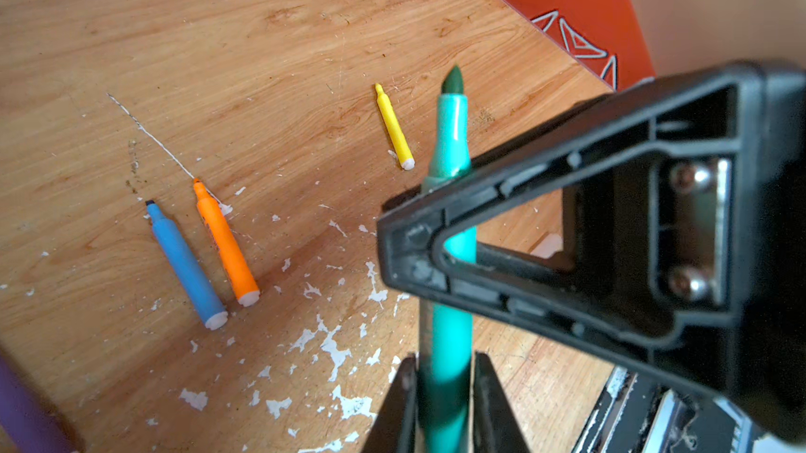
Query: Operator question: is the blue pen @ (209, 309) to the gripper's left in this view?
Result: yes
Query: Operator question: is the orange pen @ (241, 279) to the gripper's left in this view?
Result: yes
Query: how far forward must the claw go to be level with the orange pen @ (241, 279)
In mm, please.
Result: 139
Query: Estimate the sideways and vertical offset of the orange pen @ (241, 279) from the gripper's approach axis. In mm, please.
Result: 157 to the left, 86 down
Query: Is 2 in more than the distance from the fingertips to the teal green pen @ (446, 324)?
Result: yes
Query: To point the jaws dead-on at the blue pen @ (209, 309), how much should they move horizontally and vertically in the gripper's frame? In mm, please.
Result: 173 to the left, 96 down
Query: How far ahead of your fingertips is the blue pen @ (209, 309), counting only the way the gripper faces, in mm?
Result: 119
